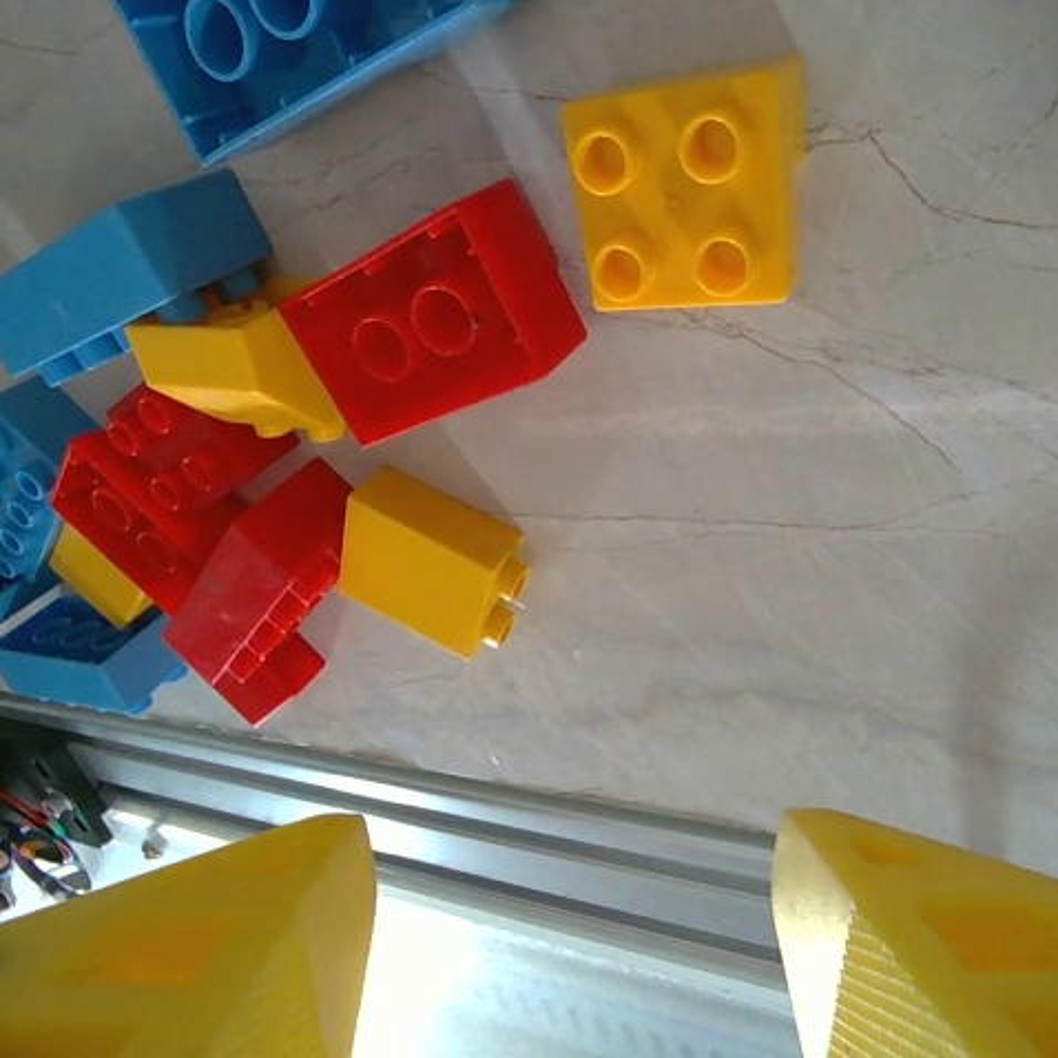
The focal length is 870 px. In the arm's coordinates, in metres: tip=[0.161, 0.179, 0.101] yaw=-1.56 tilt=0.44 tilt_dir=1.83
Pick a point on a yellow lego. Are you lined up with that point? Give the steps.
Yellow lego: pixel (430, 561)
Where the gripper would land: (771, 469)
Error right in the image ≈ -0.070 m
Error up in the image ≈ -0.030 m
Image right, in the arm's axes = (cos(yaw), sin(yaw)) = (cos(-1.56), sin(-1.56)) = (0.011, -1.000)
Image up, in the arm's axes = (-sin(yaw), cos(yaw)) = (1.000, 0.011)
Move = error right × image right + error up × image up = -0.070 × (0.011, -1.000) + (-0.030) × (1.000, 0.011) = (-0.031, 0.070) m
New position = tip + move = (0.161, 0.179) + (-0.031, 0.070) = (0.130, 0.249) m
Distance to move = √((-0.031)² + 0.070²) = 0.077 m
Lined up (within 0.02 m)? 0.077 ≥ 0.02, so no
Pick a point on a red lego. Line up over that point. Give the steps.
Red lego: pixel (450, 317)
Where the gripper would land: (771, 469)
Error right in the image ≈ -0.055 m
Error up in the image ≈ 0.030 m
Image right, in the arm's axes = (cos(yaw), sin(yaw)) = (cos(-1.56), sin(-1.56)) = (0.011, -1.000)
Image up, in the arm's axes = (-sin(yaw), cos(yaw)) = (1.000, 0.011)
Move = error right × image right + error up × image up = -0.055 × (0.011, -1.000) + 0.030 × (1.000, 0.011) = (0.029, 0.055) m
New position = tip + move = (0.161, 0.179) + (0.029, 0.055) = (0.190, 0.234) m
Distance to move = √(0.029² + 0.055²) = 0.062 m
Already lined up (within 0.02 m)? 0.062 ≥ 0.02, so no
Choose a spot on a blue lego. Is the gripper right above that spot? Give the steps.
Blue lego: pixel (52, 317)
Where the gripper would land: (771, 469)
Error right in the image ≈ -0.146 m
Error up in the image ≈ 0.023 m
Image right, in the arm's axes = (cos(yaw), sin(yaw)) = (cos(-1.56), sin(-1.56)) = (0.011, -1.000)
Image up, in the arm's axes = (-sin(yaw), cos(yaw)) = (1.000, 0.011)
Move = error right × image right + error up × image up = -0.146 × (0.011, -1.000) + 0.023 × (1.000, 0.011) = (0.021, 0.146) m
New position = tip + move = (0.161, 0.179) + (0.021, 0.146) = (0.182, 0.325) m
Distance to move = √(0.021² + 0.146²) = 0.148 m
Lined up (within 0.02 m)? 0.148 ≥ 0.02, so no
